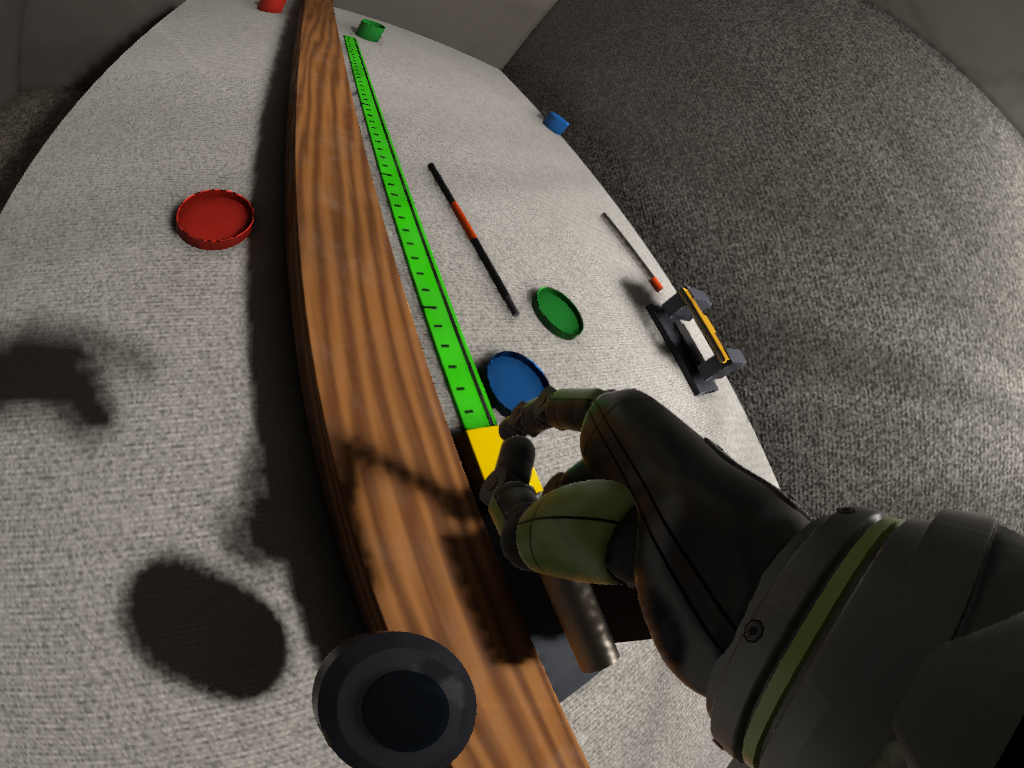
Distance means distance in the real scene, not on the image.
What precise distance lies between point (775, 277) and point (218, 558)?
5.326ft

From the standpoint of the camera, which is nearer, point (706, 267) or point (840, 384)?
point (840, 384)

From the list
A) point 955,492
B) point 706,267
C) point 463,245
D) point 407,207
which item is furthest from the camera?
point 706,267

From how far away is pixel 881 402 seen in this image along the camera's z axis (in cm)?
95.2

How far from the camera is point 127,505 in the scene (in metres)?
0.22

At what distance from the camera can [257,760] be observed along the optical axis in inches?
6.81

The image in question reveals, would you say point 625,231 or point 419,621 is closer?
point 419,621

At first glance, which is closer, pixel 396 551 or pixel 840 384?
pixel 396 551

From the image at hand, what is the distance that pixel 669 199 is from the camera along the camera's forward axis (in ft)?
4.95

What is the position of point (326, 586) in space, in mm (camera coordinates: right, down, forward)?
(-160, 174, 295)

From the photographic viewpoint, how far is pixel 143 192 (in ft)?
1.10

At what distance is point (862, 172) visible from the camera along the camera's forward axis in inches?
35.33

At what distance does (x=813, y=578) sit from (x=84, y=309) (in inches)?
21.12

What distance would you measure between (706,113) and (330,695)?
196.6 cm

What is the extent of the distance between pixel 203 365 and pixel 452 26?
263.8 cm

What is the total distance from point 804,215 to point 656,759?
1579 mm

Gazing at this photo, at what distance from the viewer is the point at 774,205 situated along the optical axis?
3.872 feet

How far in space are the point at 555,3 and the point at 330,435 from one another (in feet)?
9.66

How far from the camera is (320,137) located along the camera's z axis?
501 mm

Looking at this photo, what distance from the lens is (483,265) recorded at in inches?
26.20

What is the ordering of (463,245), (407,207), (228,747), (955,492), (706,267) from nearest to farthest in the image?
(228,747)
(407,207)
(463,245)
(955,492)
(706,267)

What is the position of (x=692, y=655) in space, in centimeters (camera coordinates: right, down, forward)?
(3.4, 5.2, 6.0)

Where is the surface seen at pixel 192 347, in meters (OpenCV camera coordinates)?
(-0.318, -0.036, 0.317)
